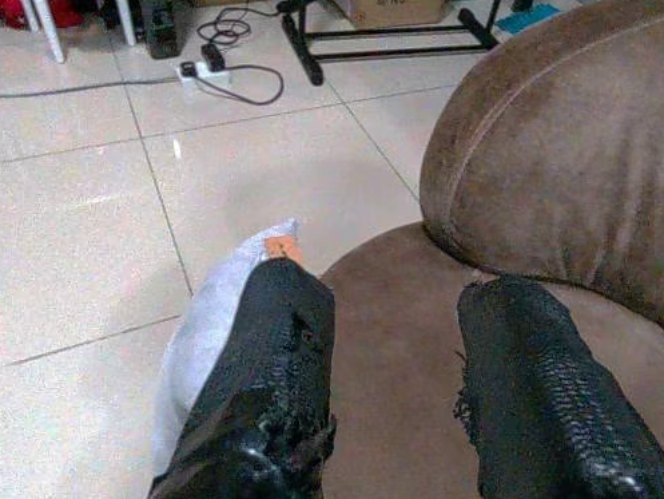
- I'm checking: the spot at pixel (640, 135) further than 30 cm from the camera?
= yep
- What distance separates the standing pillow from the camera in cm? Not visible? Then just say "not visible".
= 59.4
